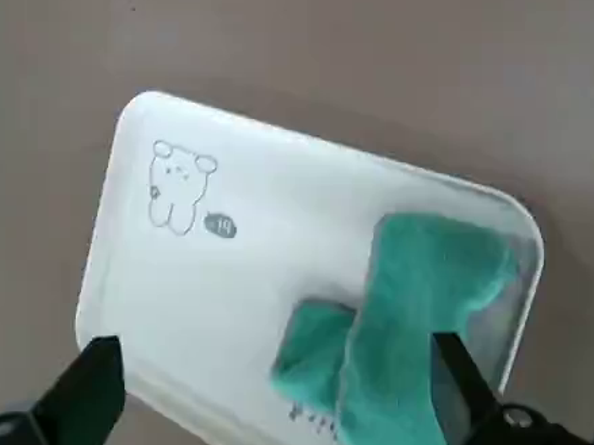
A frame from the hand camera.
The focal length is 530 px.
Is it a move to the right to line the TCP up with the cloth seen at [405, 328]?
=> yes
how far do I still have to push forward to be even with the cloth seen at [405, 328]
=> 12.3 cm
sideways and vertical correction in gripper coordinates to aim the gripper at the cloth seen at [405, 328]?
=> right: 5.9 cm, down: 5.5 cm
